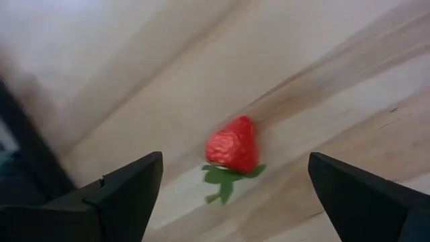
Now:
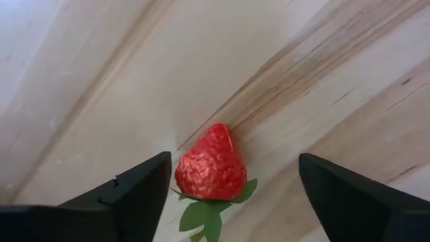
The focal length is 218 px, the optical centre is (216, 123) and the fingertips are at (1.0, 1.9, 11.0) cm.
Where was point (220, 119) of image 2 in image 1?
[245, 114]
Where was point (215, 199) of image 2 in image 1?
[233, 166]
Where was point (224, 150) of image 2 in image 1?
[245, 134]
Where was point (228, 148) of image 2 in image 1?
[249, 133]
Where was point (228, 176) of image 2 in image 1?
[245, 152]
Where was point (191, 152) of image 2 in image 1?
[220, 131]
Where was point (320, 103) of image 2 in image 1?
[324, 114]
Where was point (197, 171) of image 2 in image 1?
[224, 143]
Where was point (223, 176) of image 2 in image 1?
[242, 150]
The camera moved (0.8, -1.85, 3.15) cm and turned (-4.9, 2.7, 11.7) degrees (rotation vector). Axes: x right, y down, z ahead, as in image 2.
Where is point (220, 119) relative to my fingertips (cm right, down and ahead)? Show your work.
In image 1: (245, 114)
Lens distortion: small
Without the rotation = (245, 114) rotated by (4.9, -2.7, -11.7) degrees = (231, 91)
Parallax in y = 91 - 119 = -28 px
Pixels from centre = 91 - 123 = -32 px
Depth = (focal length × move down - pixels from centre × move ahead) / parallax = (218 × (-1.85) - (-32) × 3.15) / (-28) = (-403.3 - (-100.8)) / (-28) = -302.5 / (-28) = 10.8 cm
Right of the camera = (x - centre x) × depth / focal length = (220 - 216) × 10.8 / 218 = 0.2 cm
Down from the camera = (y - centre y) × depth / focal length = (119 - 123) × 10.8 / 218 = -0.2 cm
From the fingertips = (right, down, depth) - fingertips = (0.2, -0.2, 10.8) - (1.0, 1.9, 11.0) = (-0.8, -2.1, -0.2) cm
Would the fingertips close on that exact spot? no
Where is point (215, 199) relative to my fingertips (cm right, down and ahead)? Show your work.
In image 1: (233, 166)
Lens distortion: small
Without the rotation = (233, 166) rotated by (4.9, -2.7, -11.7) degrees = (229, 144)
Parallax in y = 144 - 199 = -55 px
Pixels from centre = 144 - 123 = 21 px
Depth = (focal length × move down - pixels from centre × move ahead) / parallax = (218 × (-1.85) - 21 × 3.15) / (-55) = (-403.3 - 66.15) / (-55) = -469.45 / (-55) = 8.5 cm
Right of the camera = (x - centre x) × depth / focal length = (215 - 216) × 8.5 / 218 = 0.0 cm
Down from the camera = (y - centre y) × depth / focal length = (199 - 123) × 8.5 / 218 = 3.0 cm
From the fingertips = (right, down, depth) - fingertips = (0.0, 3.0, 8.5) - (1.0, 1.9, 11.0) = (-1.0, 1.1, -2.5) cm
Would the fingertips close on that exact spot? maybe
